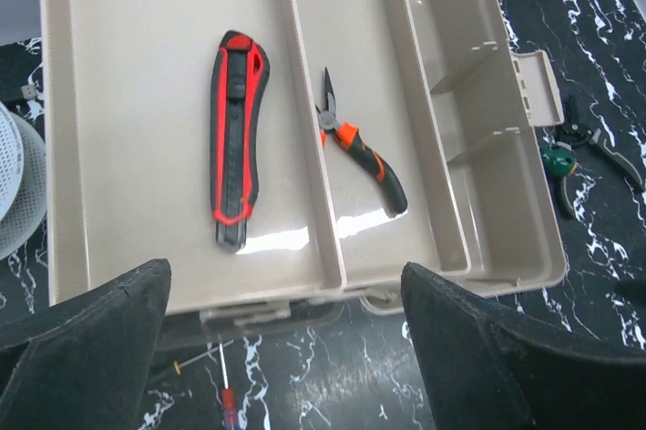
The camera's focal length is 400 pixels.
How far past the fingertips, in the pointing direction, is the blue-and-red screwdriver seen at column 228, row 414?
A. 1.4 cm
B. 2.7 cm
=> B.
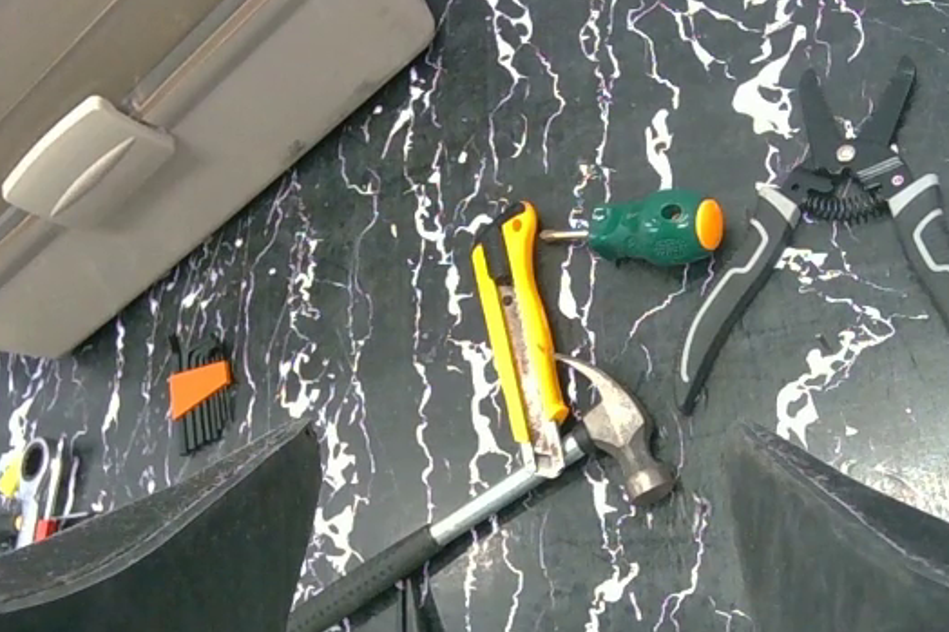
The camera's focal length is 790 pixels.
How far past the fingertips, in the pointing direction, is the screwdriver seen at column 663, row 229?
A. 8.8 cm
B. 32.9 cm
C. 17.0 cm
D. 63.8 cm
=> C.
